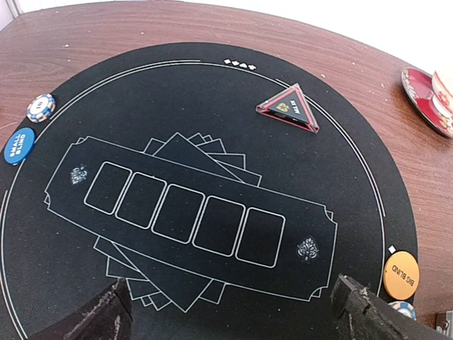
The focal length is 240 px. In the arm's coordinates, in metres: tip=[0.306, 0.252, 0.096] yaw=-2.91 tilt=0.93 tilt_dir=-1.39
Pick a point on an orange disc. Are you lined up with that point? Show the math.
Orange disc: pixel (401, 272)
Going straight down, the gripper lands at: (226, 294)
Gap right in the image ≈ 0.167 m
Gap up in the image ≈ 0.000 m
Image right, in the arm's axes = (cos(yaw), sin(yaw)) = (cos(-2.91), sin(-2.91)) = (-0.973, -0.230)
Image up, in the arm's axes = (-sin(yaw), cos(yaw)) = (0.230, -0.973)
Move = gap right × image right + gap up × image up = 0.167 × (-0.973, -0.230) + 0.000 × (0.230, -0.973) = (-0.162, -0.038) m
Goal = tip + move = (0.306, 0.252) + (-0.162, -0.038) = (0.144, 0.214) m
Length of the move = √((-0.162)² + (-0.038)²) = 0.166 m
Lined up (within 0.02 m)? 0.166 ≥ 0.02, so no
